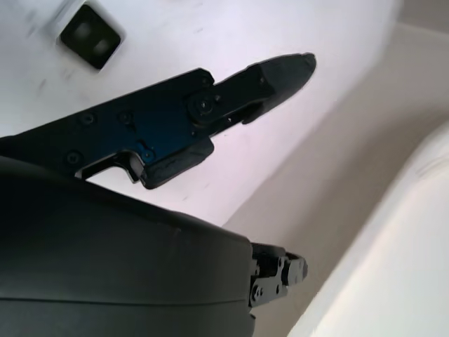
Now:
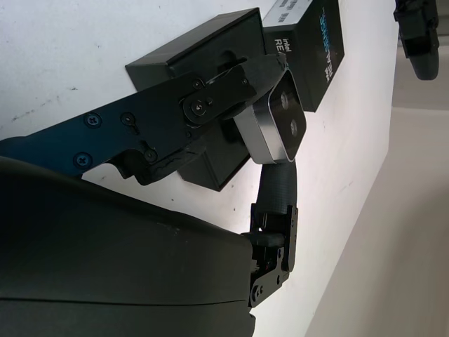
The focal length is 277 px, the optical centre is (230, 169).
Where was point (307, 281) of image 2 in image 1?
[264, 149]
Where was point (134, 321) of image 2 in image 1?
on the gripper
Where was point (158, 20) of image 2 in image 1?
out of view
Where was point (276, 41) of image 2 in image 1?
out of view
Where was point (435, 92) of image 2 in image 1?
out of view
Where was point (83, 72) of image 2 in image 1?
out of view
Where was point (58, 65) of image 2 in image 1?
out of view
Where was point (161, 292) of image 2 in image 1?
on the gripper
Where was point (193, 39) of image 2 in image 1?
out of view
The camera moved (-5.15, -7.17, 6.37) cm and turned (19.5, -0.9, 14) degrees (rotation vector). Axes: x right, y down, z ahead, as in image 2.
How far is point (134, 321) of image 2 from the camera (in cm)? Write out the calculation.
Match in image 1: it moves with the camera, so can't triangulate
Depth by eye ≈ 6.1 cm
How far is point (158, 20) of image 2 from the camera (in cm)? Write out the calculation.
Match in image 1: out of view, so can't triangulate
Depth by eye ≈ 15.3 cm
